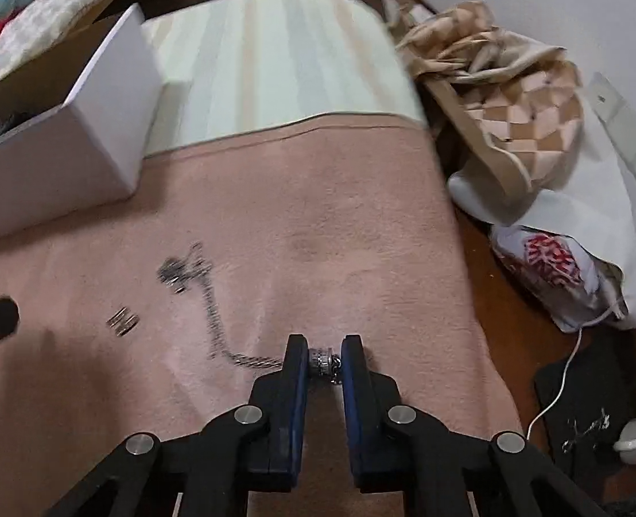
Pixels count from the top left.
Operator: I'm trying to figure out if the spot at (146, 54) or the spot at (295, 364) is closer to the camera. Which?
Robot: the spot at (295, 364)
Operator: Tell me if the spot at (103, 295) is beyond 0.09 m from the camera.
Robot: yes
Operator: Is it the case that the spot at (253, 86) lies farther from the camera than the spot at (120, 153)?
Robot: yes
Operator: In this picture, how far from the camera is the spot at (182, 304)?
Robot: I'd estimate 0.142 m.
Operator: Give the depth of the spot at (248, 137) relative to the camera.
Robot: It's roughly 0.185 m from the lens.
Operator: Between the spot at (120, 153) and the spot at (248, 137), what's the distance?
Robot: Looks like 0.072 m.
